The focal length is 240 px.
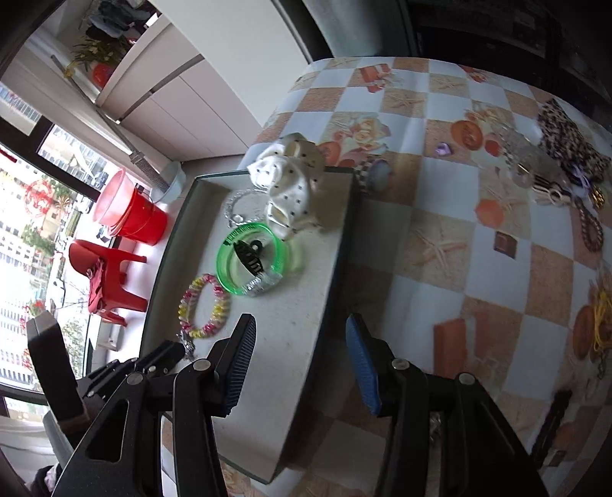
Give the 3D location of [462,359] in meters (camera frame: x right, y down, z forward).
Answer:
(0.127, 0.077, 0.140)

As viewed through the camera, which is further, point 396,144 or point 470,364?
point 396,144

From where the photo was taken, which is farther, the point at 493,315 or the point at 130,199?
the point at 130,199

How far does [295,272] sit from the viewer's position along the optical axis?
0.219 m

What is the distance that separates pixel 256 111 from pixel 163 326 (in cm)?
62.1

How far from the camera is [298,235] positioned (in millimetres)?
228

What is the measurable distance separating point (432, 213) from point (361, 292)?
0.318ft

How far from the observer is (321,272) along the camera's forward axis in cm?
21.0

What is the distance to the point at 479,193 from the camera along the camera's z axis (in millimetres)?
169

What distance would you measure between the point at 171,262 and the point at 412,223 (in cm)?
27.5

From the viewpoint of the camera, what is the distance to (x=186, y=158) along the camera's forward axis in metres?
1.338

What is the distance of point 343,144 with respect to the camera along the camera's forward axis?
0.816ft

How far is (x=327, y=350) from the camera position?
0.189 meters

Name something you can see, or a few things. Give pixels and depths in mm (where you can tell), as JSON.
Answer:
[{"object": "leopard scrunchie", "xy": [566, 138]}, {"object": "purple gem", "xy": [444, 149], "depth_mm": 196}, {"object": "pink-yellow spiral bracelet", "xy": [205, 306]}, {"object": "green bangle", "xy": [222, 268]}, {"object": "white polka-dot scrunchie", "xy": [291, 184], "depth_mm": 163}, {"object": "shallow grey tray", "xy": [337, 245]}]

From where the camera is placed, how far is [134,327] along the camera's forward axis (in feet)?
3.941

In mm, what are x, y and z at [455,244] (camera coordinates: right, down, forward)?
(133, -14, 169)

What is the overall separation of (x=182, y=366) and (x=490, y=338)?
316 mm

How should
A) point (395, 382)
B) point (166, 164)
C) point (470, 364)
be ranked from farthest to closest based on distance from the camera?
1. point (166, 164)
2. point (470, 364)
3. point (395, 382)
